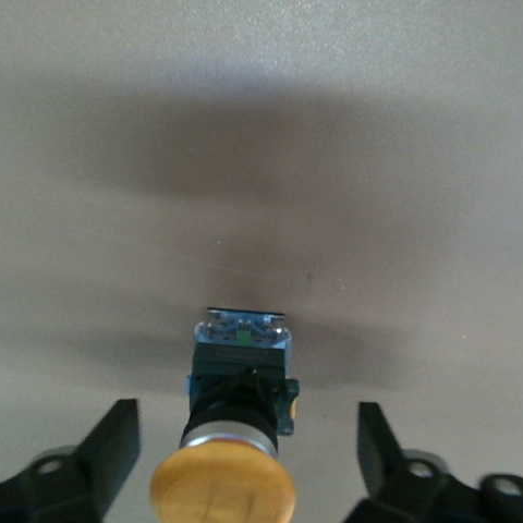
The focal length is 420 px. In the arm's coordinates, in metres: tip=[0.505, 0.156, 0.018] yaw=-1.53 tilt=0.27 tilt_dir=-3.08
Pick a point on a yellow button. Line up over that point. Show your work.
Yellow button: at (219, 479)
Going straight down, the gripper lands at: (254, 375)
Gap right in the image ≈ -0.005 m
Gap up in the image ≈ 0.028 m, after correcting for the viewing angle (in raw pixels, the point is below the landing spot)
Image right, in the arm's axes = (cos(yaw), sin(yaw)) = (cos(-1.53), sin(-1.53)) = (0.041, -0.999)
Image up, in the arm's axes = (-sin(yaw), cos(yaw)) = (0.999, 0.041)
Move = gap right * image right + gap up * image up = -0.005 * (0.041, -0.999) + 0.028 * (0.999, 0.041) = (0.028, 0.006) m
Target = tip + move = (0.505, 0.156) + (0.028, 0.006) = (0.533, 0.162) m
Distance to move = sqrt(0.028^2 + 0.006^2) = 0.029 m
Already lined up (within 0.02 m)? 0.029 >= 0.02, so no
